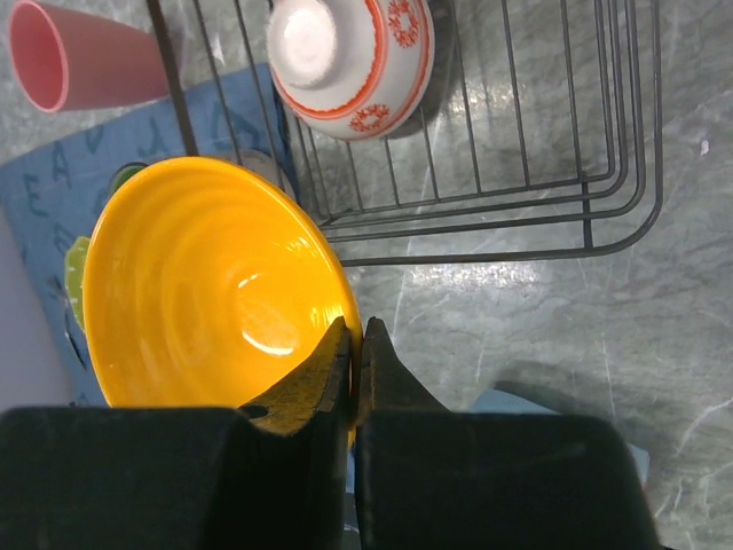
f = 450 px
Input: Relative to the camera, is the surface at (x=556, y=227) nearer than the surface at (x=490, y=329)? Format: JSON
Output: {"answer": true}
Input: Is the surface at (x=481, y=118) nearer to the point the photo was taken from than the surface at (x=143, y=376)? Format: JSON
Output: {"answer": false}
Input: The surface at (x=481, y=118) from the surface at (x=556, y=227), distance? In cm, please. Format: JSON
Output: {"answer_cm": 8.7}
